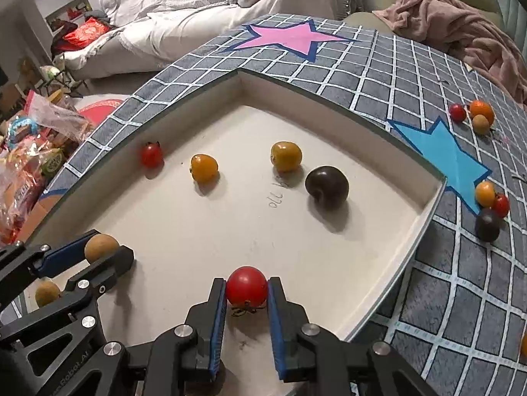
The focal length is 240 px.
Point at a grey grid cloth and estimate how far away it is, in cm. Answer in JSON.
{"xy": [390, 73], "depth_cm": 22.4}
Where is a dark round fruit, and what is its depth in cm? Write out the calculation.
Pixel: (326, 183)
Edges: (314, 169), (342, 204)
Size in pixels = sqrt((342 - 314)**2 + (204 - 169)**2) = 45 px
Real size ~ 2.7 cm
Distance from the camera = focal length * real size / size in pixels = 240 * 2.7 / 45 = 14.4 cm
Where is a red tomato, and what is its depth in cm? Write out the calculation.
Pixel: (247, 285)
Edges: (245, 308), (247, 266)
Size in pixels = sqrt((247 - 245)**2 + (308 - 266)**2) = 42 px
Real size ~ 2.1 cm
Distance from the camera = focal length * real size / size in pixels = 240 * 2.1 / 42 = 12.0 cm
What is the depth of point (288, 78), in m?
0.236
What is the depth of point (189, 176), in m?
0.181
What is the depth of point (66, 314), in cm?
8.6
